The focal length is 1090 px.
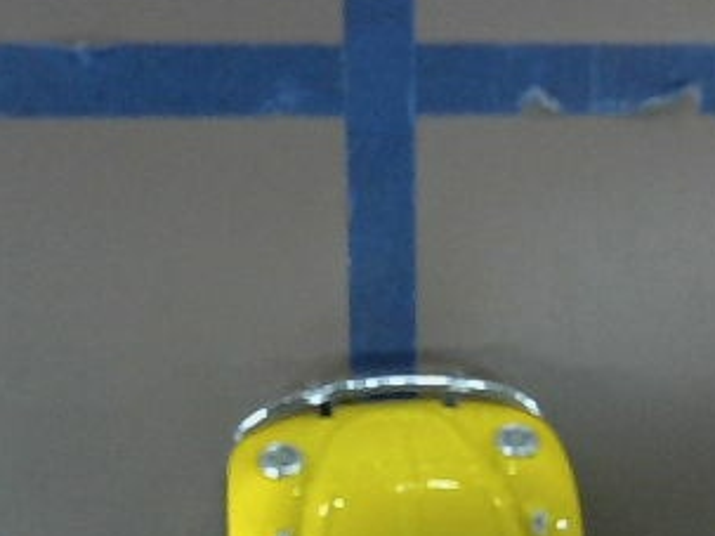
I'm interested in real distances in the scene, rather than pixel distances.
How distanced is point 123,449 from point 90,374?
1.2 cm

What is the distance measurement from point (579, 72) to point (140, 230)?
6.8 cm

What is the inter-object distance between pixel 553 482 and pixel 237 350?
0.163ft

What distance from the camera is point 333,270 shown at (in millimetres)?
161

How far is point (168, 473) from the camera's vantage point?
16.0cm

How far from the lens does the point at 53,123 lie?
0.507 ft

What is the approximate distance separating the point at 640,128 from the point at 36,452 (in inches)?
3.97

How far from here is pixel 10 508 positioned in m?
0.158

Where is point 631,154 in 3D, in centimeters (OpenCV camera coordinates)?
(4.1, -1.7, 16.5)

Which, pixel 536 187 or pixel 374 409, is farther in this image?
pixel 536 187

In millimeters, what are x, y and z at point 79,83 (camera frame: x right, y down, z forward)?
(-39, -25, 155)

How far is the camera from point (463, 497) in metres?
0.135

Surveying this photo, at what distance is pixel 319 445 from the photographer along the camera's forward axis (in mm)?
141

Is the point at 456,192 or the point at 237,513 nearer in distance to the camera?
the point at 237,513

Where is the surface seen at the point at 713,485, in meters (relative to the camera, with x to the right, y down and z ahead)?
(0.056, 0.034, 0.171)

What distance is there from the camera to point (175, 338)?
0.521ft

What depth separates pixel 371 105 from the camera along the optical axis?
16.0 cm

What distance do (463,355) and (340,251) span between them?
0.024 metres

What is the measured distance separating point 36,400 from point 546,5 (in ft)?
0.305

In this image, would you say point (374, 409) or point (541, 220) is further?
point (541, 220)

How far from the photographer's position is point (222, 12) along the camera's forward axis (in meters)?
0.156
